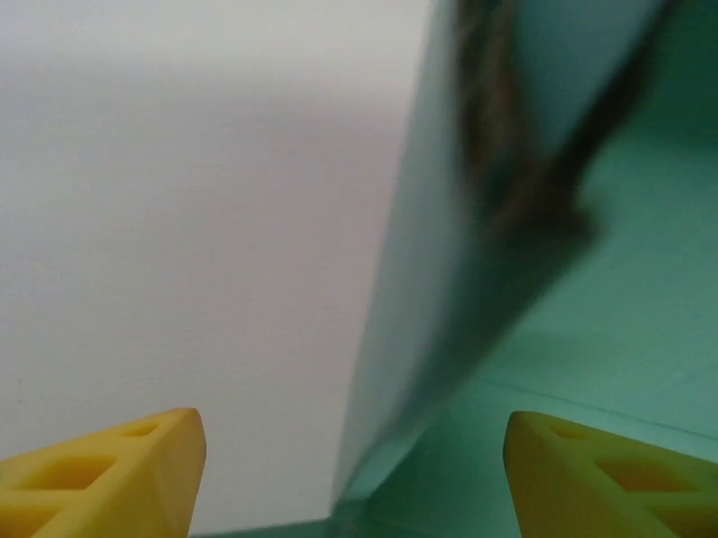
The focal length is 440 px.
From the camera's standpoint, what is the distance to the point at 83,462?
7.0 centimetres

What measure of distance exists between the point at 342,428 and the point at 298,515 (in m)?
0.046

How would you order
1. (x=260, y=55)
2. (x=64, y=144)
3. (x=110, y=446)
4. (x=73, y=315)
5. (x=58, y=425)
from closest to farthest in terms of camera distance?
(x=110, y=446)
(x=58, y=425)
(x=73, y=315)
(x=64, y=144)
(x=260, y=55)

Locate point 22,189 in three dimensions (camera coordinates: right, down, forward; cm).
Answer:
(-17.3, -4.1, 22.7)

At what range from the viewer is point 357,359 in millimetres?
254

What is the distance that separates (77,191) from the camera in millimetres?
236

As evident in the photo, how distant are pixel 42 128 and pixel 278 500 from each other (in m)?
0.237

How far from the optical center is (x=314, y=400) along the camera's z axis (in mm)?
235

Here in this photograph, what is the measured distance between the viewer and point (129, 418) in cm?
20.1

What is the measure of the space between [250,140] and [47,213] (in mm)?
125

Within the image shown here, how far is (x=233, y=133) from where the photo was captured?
0.289 meters

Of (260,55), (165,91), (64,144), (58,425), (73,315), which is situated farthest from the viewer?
(260,55)

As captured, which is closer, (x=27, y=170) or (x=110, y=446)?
(x=110, y=446)

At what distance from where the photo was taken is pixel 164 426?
8.0 cm

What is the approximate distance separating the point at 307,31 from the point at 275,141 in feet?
0.405

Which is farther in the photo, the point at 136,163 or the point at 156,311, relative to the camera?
the point at 136,163

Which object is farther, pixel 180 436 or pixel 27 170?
pixel 27 170

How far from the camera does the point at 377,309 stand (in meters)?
0.270

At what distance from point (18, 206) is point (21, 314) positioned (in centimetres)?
5.9

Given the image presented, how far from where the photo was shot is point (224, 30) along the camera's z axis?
1.065 feet

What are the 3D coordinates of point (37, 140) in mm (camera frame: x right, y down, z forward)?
(-175, -71, 240)

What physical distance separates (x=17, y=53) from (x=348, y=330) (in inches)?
10.02

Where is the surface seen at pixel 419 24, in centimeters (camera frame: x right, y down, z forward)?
(6.1, -23.5, 41.9)
